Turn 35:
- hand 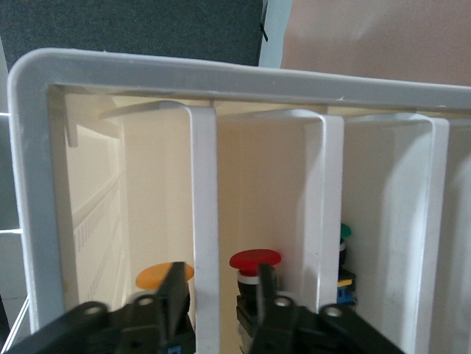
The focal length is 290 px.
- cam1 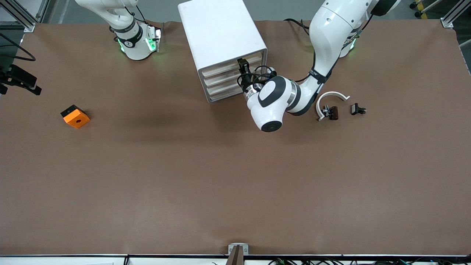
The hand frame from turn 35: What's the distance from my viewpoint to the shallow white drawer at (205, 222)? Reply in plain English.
The shallow white drawer at (205, 222) appears at a camera distance of 13.1 centimetres.
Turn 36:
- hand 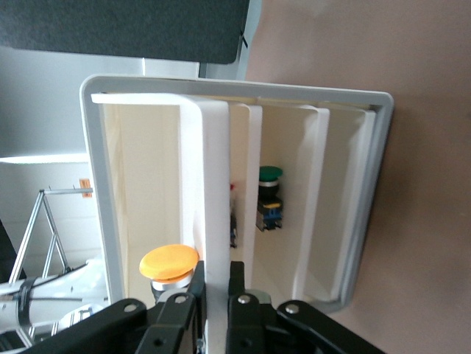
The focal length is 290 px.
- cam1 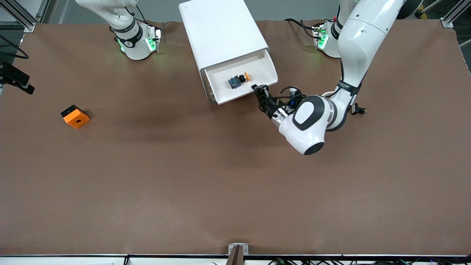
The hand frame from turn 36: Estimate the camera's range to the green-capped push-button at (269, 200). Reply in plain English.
The estimated depth of the green-capped push-button at (269, 200) from the camera is 36.0 centimetres.
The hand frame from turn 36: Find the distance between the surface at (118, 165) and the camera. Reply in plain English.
The surface at (118, 165) lies at roughly 25.8 centimetres from the camera.
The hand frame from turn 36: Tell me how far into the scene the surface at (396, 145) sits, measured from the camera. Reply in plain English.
The camera sees the surface at (396, 145) at a depth of 30.1 centimetres.
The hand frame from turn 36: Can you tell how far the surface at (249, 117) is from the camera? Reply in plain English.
The z-distance from the camera to the surface at (249, 117) is 25.1 centimetres.
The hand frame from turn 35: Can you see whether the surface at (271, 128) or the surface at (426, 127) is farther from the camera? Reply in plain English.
As for the surface at (271, 128) and the surface at (426, 127), the farther away is the surface at (271, 128).
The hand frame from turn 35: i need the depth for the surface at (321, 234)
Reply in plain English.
The surface at (321, 234) is at a depth of 15.0 centimetres.
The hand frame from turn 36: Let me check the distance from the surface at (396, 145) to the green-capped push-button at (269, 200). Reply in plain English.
Taking depth into account, the surface at (396, 145) and the green-capped push-button at (269, 200) are 15.4 centimetres apart.
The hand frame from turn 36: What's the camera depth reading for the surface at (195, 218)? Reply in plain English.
The distance between the lens and the surface at (195, 218) is 20.5 centimetres.
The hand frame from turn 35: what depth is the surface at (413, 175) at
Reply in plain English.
Looking through the camera, the surface at (413, 175) is about 17.4 centimetres away.
